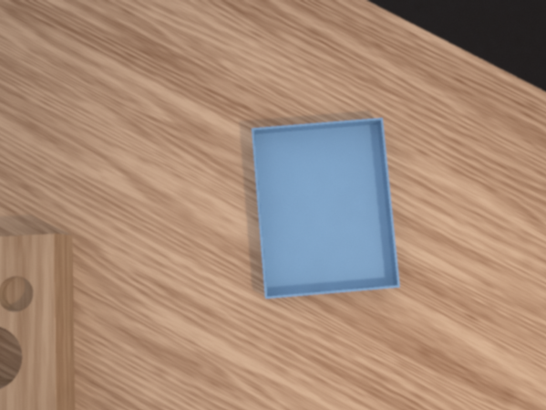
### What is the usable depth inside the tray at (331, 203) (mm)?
13 millimeters.

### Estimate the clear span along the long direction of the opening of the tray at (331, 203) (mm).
135 millimeters.

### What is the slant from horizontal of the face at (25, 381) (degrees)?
0 deg.

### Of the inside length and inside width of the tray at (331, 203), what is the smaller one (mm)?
105 millimeters.

